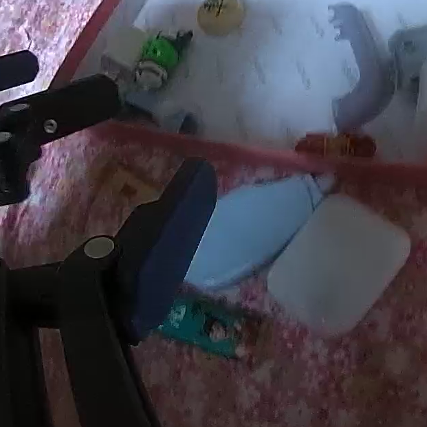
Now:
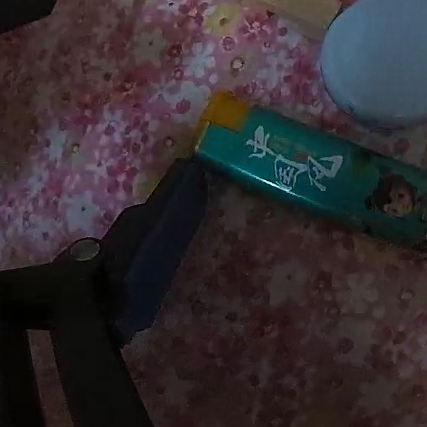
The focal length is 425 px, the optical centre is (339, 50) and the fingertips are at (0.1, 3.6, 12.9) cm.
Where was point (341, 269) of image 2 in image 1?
[186, 368]
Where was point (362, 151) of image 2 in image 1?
[198, 303]
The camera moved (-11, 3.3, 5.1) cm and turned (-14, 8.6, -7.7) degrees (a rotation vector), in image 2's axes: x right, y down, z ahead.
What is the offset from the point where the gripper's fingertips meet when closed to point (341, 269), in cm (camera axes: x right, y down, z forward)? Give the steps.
Match in image 1: (186, 368)
Lens distortion: too large to triangulate
Estimated depth ~ 11.0 cm
Right of the camera ~ 0.1 cm
Down from the camera ~ 6.3 cm
From the fingertips = (right, down, depth) - fingertips = (0.1, 6.3, 11.0) - (0.1, 3.6, 12.9) = (0.0, 2.7, -1.9) cm
Would closing now pinch that exact spot? no
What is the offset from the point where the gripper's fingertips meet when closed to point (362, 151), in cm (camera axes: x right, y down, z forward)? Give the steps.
Match in image 1: (198, 303)
Lens distortion: too large to triangulate
Estimated depth ~ 11.3 cm
Right of the camera = (x - centre x) * depth / focal length = (362 - 339) * 11.3 / 425 = 0.6 cm
Down from the camera = (y - centre y) * depth / focal length = (151 - 50) * 11.3 / 425 = 2.7 cm
From the fingertips = (right, down, depth) - fingertips = (0.6, 2.7, 11.3) - (0.1, 3.6, 12.9) = (0.5, -0.9, -1.6) cm
Would closing now pinch that exact spot? maybe
